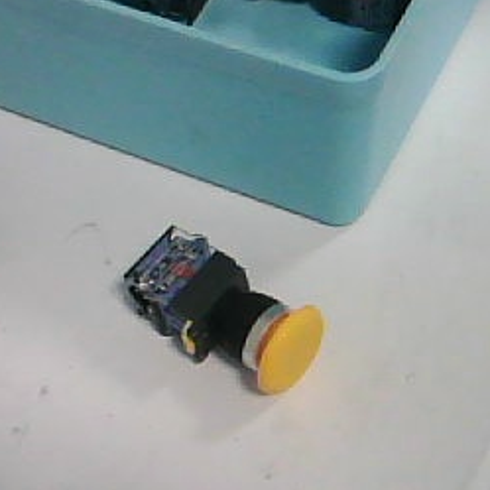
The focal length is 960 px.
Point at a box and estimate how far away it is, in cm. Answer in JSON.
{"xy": [284, 105], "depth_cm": 35.7}
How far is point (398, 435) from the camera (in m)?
0.371
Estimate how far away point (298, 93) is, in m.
0.347
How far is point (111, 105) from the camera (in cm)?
41.8
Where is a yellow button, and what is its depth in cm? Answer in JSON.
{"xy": [294, 341], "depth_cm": 36.4}
